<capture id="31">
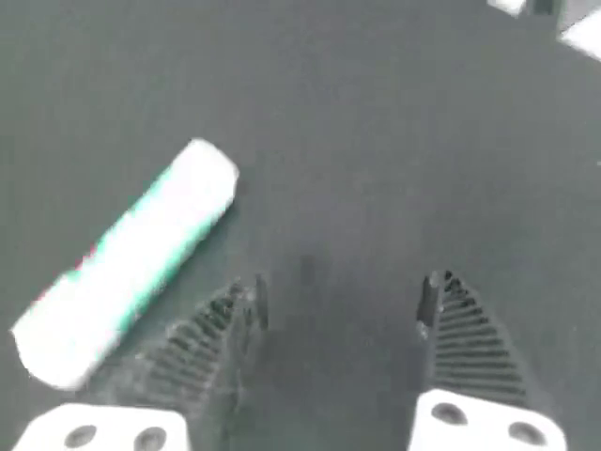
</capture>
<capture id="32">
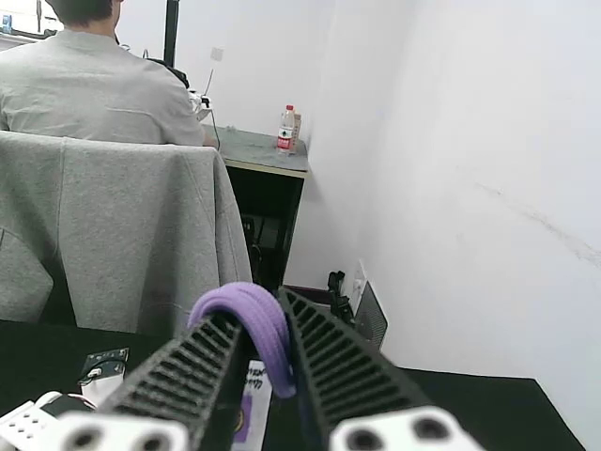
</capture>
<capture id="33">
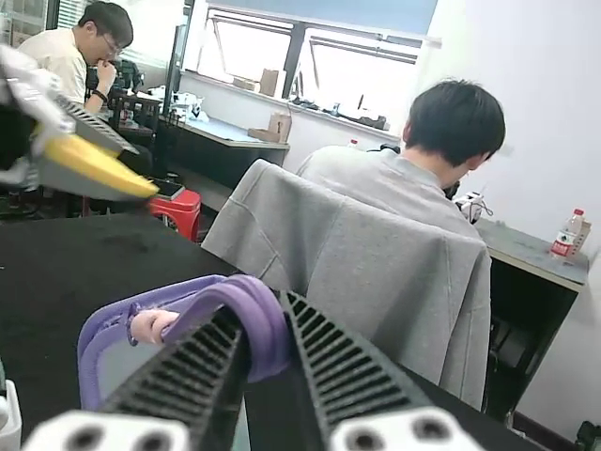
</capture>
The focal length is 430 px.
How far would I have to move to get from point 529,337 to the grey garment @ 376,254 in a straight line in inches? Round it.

52

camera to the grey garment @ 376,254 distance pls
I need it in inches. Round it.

33

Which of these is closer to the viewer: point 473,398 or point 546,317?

point 473,398

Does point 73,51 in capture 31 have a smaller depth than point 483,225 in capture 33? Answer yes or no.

Yes.

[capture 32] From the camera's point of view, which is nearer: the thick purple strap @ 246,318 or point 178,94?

thick purple strap @ 246,318

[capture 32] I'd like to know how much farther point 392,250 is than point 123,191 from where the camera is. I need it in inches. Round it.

26

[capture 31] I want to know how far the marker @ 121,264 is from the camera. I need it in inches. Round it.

6

